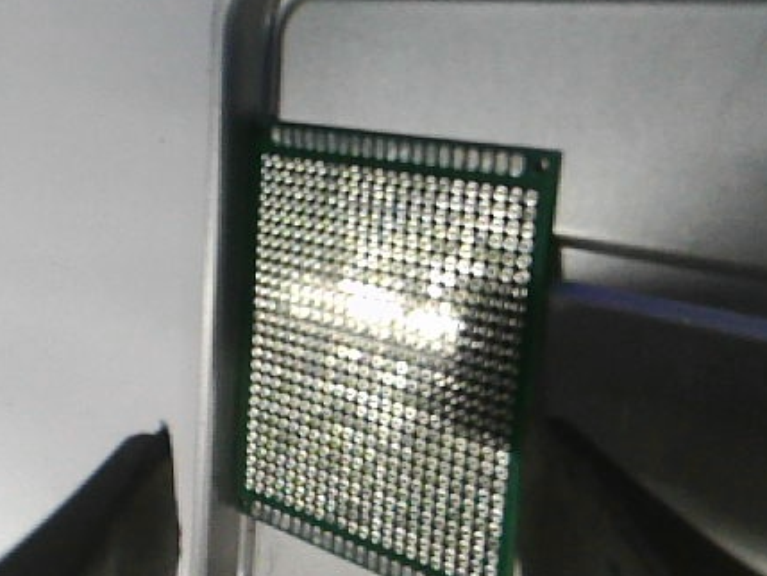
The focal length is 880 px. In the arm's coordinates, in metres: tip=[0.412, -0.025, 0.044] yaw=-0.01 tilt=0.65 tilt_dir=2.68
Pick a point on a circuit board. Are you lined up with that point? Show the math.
Circuit board: pixel (388, 381)
Going straight down, the gripper lands at: (472, 425)
Offset right in the image ≈ -0.016 m
Offset up in the image ≈ 0.006 m
Image right, in the arm's axes = (cos(yaw), sin(yaw)) = (cos(-0.01), sin(-0.01)) = (1.000, -0.010)
Image up, in the arm's axes = (-sin(yaw), cos(yaw)) = (0.010, 1.000)
Move = offset right × image right + offset up × image up = -0.016 × (1.000, -0.010) + 0.006 × (0.010, 1.000) = (-0.016, 0.006) m
Target = tip + move = (0.412, -0.025) + (-0.016, 0.006) = (0.396, -0.019) m
Length of the move = √((-0.016)² + 0.006²) = 0.017 m
Lined up (within 0.02 m)? 0.017 < 0.02, so yes
